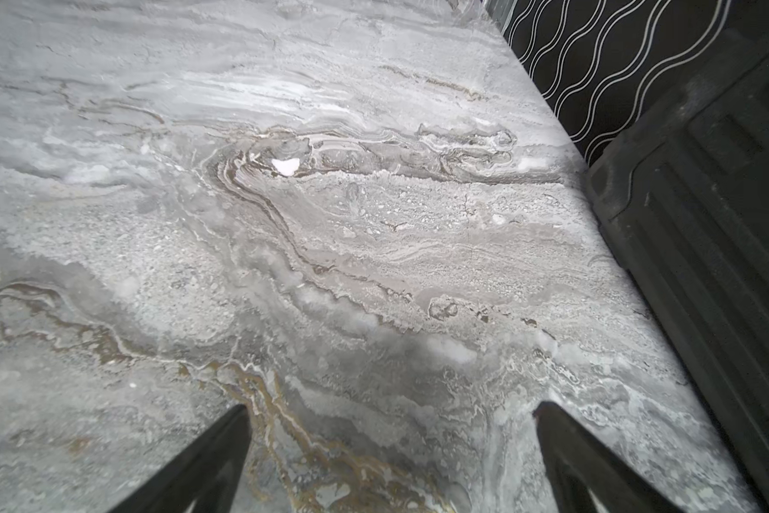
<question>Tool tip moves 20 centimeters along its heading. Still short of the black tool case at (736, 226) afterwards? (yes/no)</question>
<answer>No.</answer>
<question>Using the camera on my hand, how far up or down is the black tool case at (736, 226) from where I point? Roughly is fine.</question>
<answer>Up: 3 centimeters.</answer>
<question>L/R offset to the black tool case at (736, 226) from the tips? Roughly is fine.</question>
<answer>Right: 19 centimeters.</answer>
